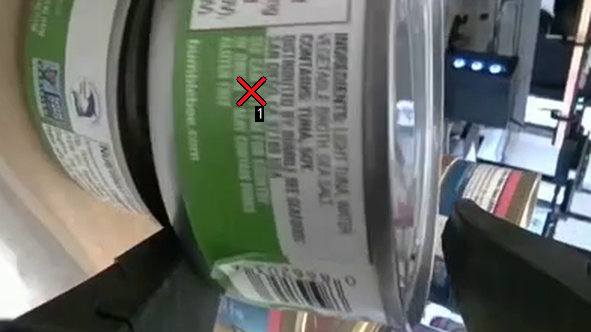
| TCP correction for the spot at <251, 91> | Left: 1 cm, up: 4 cm. |
